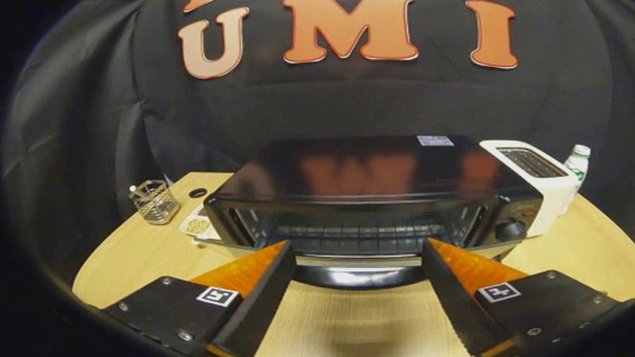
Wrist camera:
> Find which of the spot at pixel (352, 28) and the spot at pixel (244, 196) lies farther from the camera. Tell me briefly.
Probably the spot at pixel (352, 28).
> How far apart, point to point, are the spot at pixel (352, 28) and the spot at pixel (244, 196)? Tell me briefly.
About 614 mm.
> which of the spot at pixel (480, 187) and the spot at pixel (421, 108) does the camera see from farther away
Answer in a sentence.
The spot at pixel (421, 108) sits farther back.
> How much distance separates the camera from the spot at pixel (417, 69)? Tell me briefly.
Approximately 588 mm.
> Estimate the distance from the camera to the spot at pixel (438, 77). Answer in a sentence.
Its depth is about 582 mm.
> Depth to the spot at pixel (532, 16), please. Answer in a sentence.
The depth is 361 mm.
